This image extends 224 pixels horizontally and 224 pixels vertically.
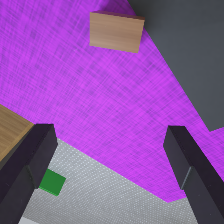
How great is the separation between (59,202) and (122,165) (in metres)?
2.563

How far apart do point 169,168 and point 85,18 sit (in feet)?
1.201

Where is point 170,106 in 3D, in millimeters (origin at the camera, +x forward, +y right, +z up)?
(267, 107, 9)

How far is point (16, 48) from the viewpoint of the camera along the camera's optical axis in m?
0.258

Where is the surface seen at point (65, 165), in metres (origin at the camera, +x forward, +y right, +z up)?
(1.713, -0.529, -0.618)

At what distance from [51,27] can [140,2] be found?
133mm

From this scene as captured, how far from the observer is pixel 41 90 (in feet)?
0.988

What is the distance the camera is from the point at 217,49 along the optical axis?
20.1 centimetres

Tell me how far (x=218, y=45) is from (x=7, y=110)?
1032 millimetres

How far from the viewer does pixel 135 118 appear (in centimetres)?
29.9

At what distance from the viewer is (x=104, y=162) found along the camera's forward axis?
40.8cm

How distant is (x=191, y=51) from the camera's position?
20.7cm

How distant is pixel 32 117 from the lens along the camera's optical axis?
0.353 meters

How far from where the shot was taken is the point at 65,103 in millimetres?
309

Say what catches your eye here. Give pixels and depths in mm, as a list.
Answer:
- block (116, 31): 173 mm
